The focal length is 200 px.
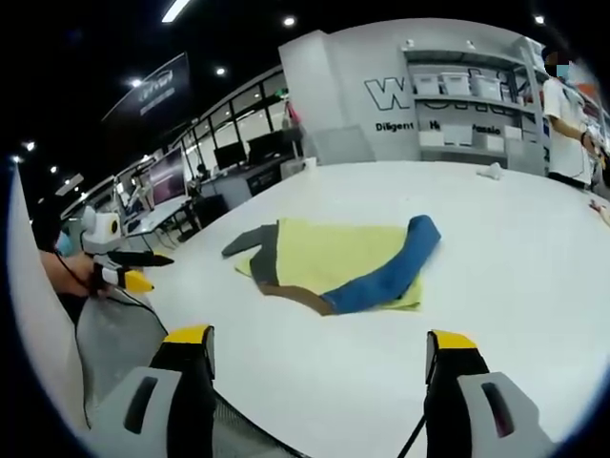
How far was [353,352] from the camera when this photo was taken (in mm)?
212

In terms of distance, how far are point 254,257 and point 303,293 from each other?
168 millimetres

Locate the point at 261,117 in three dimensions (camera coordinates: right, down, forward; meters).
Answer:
(-1.142, -2.504, 3.557)

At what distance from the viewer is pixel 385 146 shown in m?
2.413

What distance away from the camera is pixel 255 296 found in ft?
1.102

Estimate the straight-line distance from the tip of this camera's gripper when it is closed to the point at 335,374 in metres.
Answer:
0.118

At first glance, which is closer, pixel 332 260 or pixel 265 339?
pixel 265 339

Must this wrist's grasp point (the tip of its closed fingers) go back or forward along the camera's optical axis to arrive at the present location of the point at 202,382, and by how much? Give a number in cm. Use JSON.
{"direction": "back", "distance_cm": 7.3}

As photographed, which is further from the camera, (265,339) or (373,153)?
(373,153)

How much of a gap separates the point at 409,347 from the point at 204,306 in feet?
1.161

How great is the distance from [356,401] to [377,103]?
2.871 metres

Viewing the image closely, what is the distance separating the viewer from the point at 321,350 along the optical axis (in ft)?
0.735

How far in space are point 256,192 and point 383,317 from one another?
7.800 ft

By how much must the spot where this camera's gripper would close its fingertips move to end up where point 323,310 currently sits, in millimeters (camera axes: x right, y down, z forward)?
(-1, 48, 151)

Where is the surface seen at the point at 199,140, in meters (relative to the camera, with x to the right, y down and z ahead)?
(-3.331, -2.785, 4.574)

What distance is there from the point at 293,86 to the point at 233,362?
310.7 cm

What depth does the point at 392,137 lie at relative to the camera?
2.308 meters

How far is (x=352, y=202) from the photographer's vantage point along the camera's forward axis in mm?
604

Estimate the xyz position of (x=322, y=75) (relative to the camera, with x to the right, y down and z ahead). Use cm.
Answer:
(7.9, -214.5, 203.6)

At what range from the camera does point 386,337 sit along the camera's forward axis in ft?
0.715

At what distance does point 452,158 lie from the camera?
6.124 feet

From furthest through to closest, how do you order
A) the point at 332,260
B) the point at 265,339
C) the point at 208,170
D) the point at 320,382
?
the point at 208,170 → the point at 332,260 → the point at 265,339 → the point at 320,382

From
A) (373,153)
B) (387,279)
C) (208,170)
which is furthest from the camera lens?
(208,170)

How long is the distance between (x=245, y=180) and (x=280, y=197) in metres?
1.638

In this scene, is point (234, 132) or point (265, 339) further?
point (234, 132)

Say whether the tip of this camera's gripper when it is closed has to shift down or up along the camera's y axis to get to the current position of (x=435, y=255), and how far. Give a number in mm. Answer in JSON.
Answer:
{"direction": "up", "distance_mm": 25}

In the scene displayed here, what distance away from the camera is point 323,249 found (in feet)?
1.348
